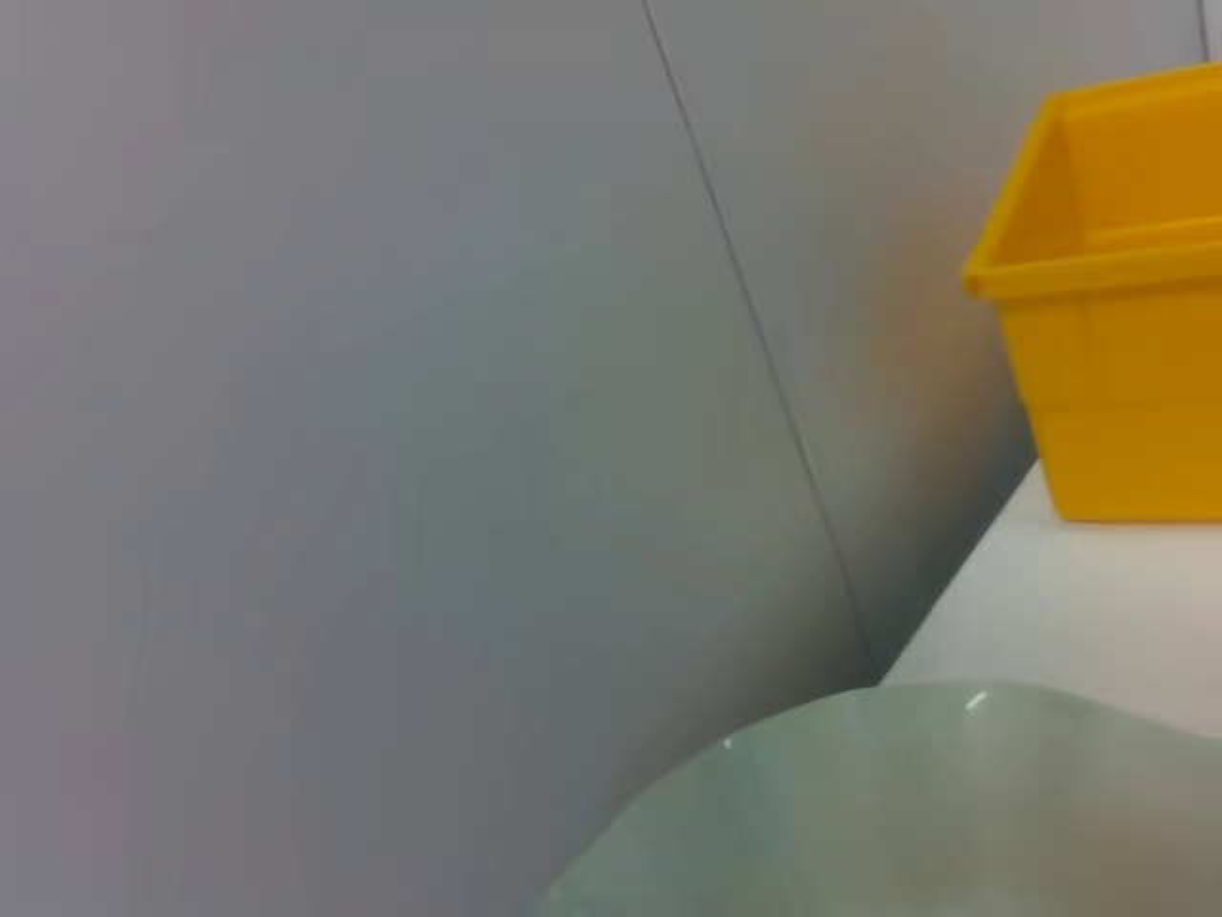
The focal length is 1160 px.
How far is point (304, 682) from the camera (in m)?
0.291
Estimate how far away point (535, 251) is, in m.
0.329
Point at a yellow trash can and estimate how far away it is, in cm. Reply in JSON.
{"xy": [1096, 258], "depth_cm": 35.4}
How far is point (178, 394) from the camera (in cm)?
26.1
